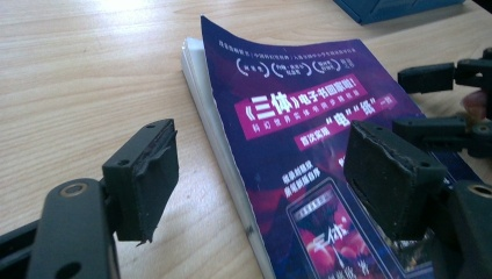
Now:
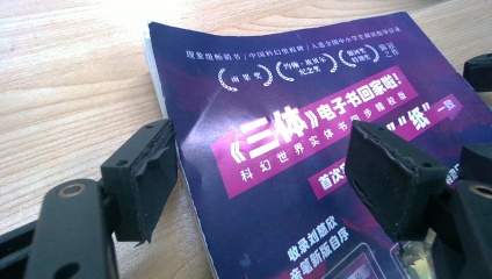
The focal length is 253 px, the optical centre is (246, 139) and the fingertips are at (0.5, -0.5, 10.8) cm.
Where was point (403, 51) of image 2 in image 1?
[357, 65]
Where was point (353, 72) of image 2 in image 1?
[322, 76]
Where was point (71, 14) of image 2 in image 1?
[122, 30]
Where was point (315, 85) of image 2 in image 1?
[296, 81]
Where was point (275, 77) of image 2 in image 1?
[271, 73]
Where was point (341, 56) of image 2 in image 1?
[314, 65]
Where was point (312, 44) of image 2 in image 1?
[294, 56]
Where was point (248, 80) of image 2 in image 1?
[254, 71]
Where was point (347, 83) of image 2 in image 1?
[318, 82]
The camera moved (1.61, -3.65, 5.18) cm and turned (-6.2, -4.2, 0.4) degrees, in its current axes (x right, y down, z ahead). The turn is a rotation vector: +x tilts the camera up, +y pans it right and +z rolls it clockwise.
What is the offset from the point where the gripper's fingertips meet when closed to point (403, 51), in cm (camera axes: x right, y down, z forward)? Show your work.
Match in image 1: (357, 65)
Lens distortion: small
Without the rotation = (357, 65) rotated by (6.2, 4.2, -0.4) degrees = (384, 30)
Shift in y = 30 - 51 = -21 px
Pixels from centre = 30 - 139 = -109 px
Depth = (focal length * move down - pixels from centre * move ahead) / shift = (253 * (-3.65) - (-109) * 5.18) / (-21) = (-923.45 - (-564.62)) / (-21) = -358.83 / (-21) = 17.1 cm
Right of the camera ~ 10.8 cm
Down from the camera ~ -6.0 cm
From the fingertips = (right, down, depth) - fingertips = (10.8, -6.0, 17.1) - (0.5, -0.5, 10.8) = (10.3, -5.5, 6.3) cm
Between the fingers? no
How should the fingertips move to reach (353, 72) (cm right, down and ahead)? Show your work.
Match in image 1: (322, 76)
Lens distortion: small
Without the rotation = (322, 76) rotated by (6.2, 4.2, -0.4) degrees = (345, 43)
Shift in y = 43 - 72 = -29 px
Pixels from centre = 43 - 139 = -96 px
Depth = (focal length * move down - pixels from centre * move ahead) / shift = (253 * (-3.65) - (-96) * 5.18) / (-29) = (-923.45 - (-497.28)) / (-29) = -426.17 / (-29) = 14.7 cm
Right of the camera = (x - centre x) * depth / focal length = (353 - 246) * 14.7 / 253 = 6.2 cm
Down from the camera = (y - centre y) * depth / focal length = (72 - 139) * 14.7 / 253 = -3.9 cm
From the fingertips = (right, down, depth) - fingertips = (6.2, -3.9, 14.7) - (0.5, -0.5, 10.8) = (5.7, -3.4, 3.9) cm
Between the fingers? no
